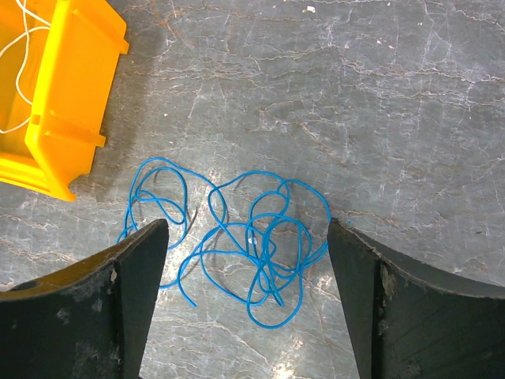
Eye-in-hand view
[request] Is the yellow plastic bin at (x=67, y=75) left or right of the robot hand?
[reply] left
[request] What forward advance puts the fingertips level with the yellow plastic bin at (x=67, y=75) in cm? Roughly is fine. Digits only.
[reply] 14
